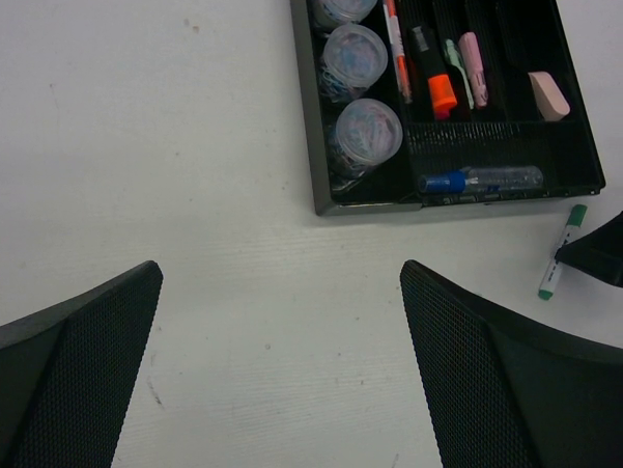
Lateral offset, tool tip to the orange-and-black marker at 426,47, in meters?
right 0.145
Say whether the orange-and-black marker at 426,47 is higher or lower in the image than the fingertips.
higher
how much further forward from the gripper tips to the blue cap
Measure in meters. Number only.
0.208
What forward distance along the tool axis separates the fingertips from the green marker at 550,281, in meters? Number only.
0.155
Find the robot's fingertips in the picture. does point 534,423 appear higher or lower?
lower
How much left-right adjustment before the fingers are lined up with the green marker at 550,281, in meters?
right 0.279
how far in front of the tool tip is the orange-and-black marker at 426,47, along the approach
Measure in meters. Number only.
0.333
